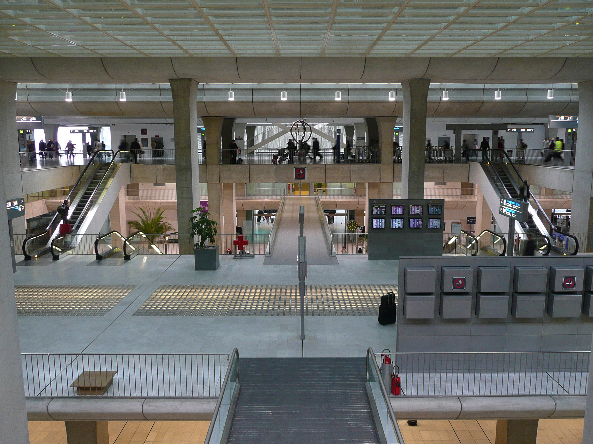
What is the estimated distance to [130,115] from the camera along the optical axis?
86.5 ft

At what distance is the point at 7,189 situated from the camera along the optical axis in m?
19.7

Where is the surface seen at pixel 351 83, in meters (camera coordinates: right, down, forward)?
(2.80, -7.02, 24.31)

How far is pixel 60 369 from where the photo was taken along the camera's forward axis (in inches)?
357

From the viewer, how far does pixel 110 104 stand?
2555 cm

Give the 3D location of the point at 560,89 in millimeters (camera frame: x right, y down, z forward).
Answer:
(13887, -6977, 25107)

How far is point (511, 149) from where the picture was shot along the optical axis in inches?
1144

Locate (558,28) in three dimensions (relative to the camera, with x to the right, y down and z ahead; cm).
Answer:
(621, -460, 1131)

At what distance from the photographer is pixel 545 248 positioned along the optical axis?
54.4 ft

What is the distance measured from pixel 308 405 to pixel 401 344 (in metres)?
2.35

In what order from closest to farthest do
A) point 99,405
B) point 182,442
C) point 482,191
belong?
point 99,405, point 182,442, point 482,191

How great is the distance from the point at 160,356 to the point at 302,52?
9.67 m

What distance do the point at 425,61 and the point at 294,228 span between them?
1018cm

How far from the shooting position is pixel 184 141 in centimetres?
1813

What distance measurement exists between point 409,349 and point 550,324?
9.27 ft

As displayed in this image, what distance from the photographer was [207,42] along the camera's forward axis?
13.2 m

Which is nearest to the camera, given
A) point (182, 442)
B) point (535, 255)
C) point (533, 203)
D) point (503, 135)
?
point (535, 255)

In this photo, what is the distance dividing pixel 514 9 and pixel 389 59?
23.8ft

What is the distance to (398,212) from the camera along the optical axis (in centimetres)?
1687

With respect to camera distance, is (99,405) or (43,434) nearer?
(99,405)

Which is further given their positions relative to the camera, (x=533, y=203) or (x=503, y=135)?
(x=503, y=135)

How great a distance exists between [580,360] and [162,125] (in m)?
36.5
